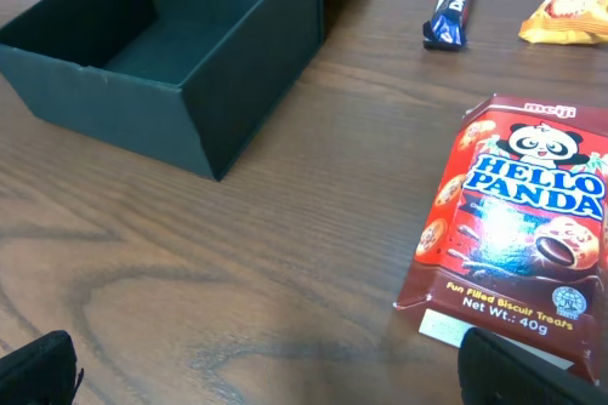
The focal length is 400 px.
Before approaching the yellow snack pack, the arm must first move 22 centimeters to the right and 8 centimeters up.
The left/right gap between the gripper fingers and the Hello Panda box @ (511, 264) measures 11 centimeters to the right.
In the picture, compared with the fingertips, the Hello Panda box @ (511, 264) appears higher.
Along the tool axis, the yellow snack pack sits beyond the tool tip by 25 centimeters.
